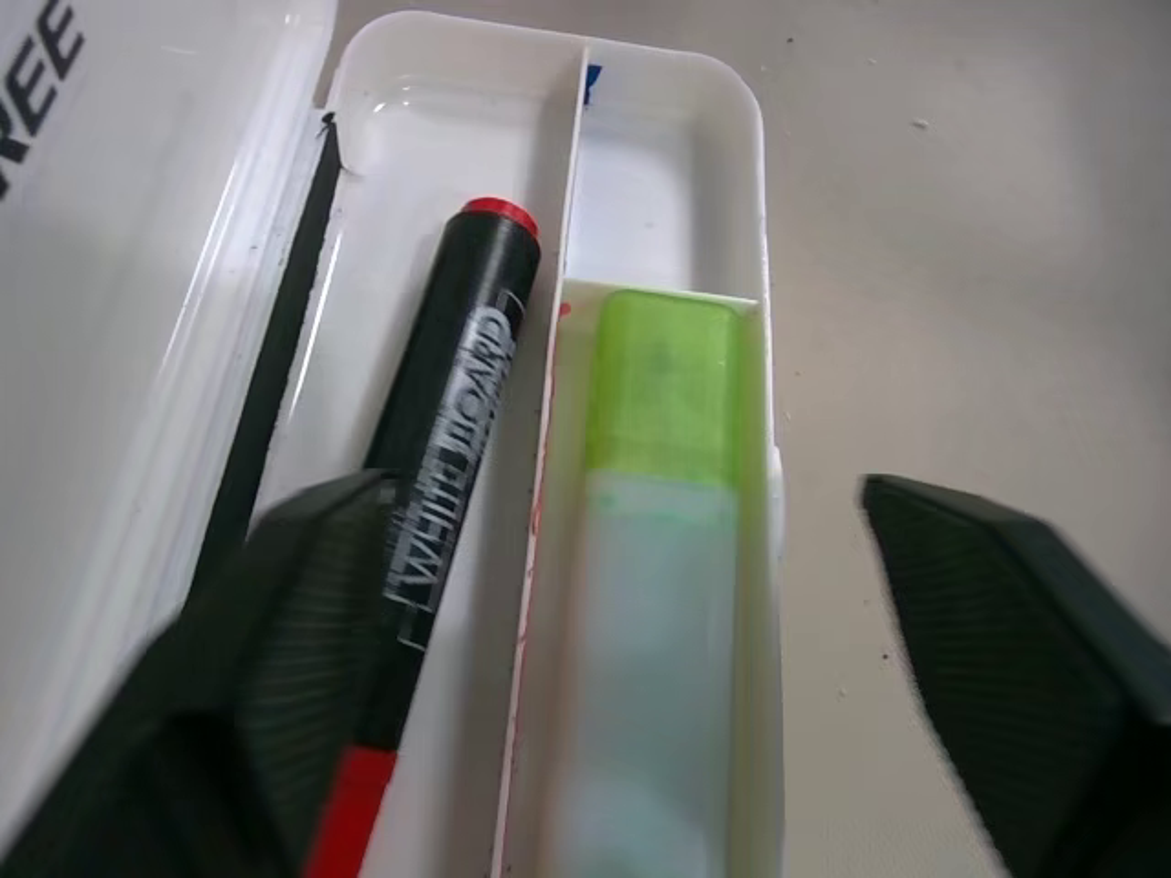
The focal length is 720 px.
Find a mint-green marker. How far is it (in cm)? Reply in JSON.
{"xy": [641, 781], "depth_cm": 9.8}
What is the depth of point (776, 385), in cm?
13.8
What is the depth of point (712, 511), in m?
0.112
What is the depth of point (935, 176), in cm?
15.9
